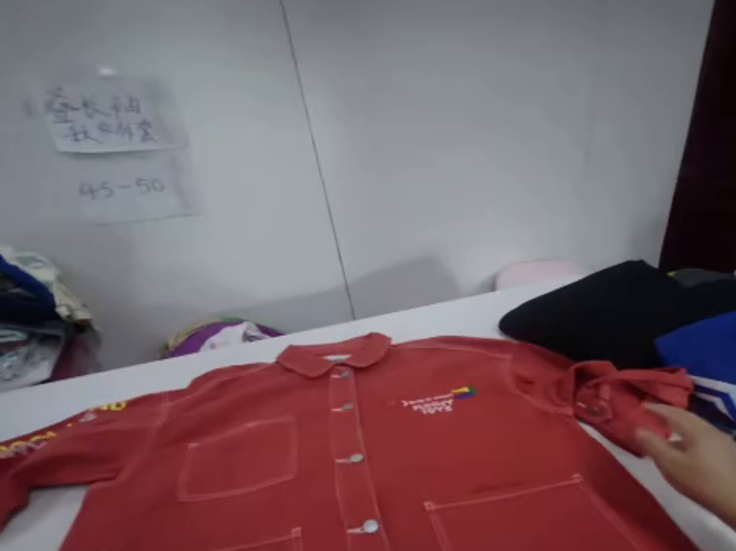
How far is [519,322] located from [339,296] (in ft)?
3.06

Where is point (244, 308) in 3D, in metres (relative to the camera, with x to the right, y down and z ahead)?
(-0.403, 0.154, 1.638)

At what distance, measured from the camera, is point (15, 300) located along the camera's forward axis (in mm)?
1138

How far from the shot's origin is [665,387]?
1.798 ft

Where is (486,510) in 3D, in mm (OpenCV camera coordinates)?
(122, 318, 441)

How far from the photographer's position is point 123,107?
1.33m

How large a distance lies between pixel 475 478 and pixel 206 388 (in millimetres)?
463

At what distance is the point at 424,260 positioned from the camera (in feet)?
5.83

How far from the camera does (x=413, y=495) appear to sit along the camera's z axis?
476 mm

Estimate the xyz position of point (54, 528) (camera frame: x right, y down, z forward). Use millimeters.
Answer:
(-345, 367, 498)

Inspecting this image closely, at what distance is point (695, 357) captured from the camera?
591 mm

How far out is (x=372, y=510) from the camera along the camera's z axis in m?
0.46

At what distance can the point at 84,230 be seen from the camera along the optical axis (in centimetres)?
141.8

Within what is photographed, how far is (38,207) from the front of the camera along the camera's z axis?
1352 millimetres
